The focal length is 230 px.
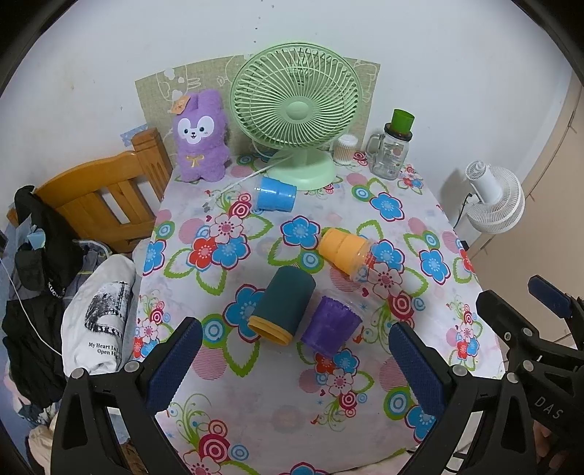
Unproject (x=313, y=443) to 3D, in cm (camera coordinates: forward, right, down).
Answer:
(24.0, 2.9, 27.4)

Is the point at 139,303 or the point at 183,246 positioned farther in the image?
the point at 183,246

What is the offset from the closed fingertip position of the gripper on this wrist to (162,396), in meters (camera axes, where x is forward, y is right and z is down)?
(-0.067, -0.051, 0.021)

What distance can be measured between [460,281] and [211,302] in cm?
50.1

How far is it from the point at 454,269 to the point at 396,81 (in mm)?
501

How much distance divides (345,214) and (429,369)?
1.394 feet

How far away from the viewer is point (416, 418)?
25.1 cm

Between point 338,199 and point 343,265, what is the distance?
20.0 centimetres

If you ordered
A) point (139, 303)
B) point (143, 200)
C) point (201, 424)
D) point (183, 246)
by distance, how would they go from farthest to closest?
1. point (143, 200)
2. point (183, 246)
3. point (139, 303)
4. point (201, 424)

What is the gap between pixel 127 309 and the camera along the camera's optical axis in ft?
1.502

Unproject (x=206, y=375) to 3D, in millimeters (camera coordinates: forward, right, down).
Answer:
(289, -135, 186)

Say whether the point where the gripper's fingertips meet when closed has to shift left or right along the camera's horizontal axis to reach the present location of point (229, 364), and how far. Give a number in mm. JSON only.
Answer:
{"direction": "left", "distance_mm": 97}

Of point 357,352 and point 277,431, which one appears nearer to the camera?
point 277,431

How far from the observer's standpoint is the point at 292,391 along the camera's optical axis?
0.285 metres

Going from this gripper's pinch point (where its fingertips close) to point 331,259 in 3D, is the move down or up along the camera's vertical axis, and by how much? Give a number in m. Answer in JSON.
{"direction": "up", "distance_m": 0.027}

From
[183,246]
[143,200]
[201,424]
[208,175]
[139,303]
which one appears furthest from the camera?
[143,200]

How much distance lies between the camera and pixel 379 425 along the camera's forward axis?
9.90 inches

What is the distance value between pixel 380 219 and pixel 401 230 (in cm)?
5.5

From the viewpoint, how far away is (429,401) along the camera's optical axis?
0.063 meters

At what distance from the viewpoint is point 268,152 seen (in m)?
0.563

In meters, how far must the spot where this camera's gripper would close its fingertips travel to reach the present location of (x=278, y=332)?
0.168

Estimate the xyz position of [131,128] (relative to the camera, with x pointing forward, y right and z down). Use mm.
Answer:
(414, -440, -340)

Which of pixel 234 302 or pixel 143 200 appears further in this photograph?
pixel 143 200

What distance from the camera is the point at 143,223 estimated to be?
2.187 ft

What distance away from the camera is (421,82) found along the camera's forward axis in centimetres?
41.1

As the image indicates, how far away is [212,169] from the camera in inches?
19.09

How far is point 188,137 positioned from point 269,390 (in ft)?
1.723
